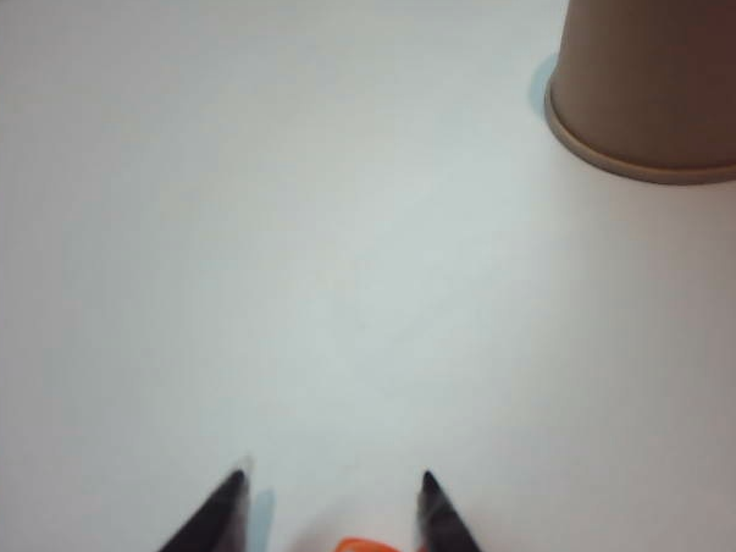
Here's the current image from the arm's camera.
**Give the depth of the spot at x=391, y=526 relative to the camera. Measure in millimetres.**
Around 109 millimetres

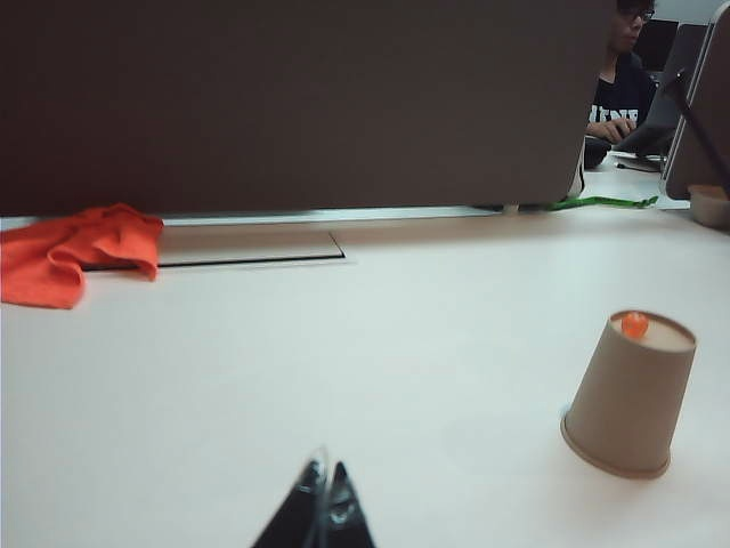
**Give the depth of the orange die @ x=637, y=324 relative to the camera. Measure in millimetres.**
Around 332 millimetres

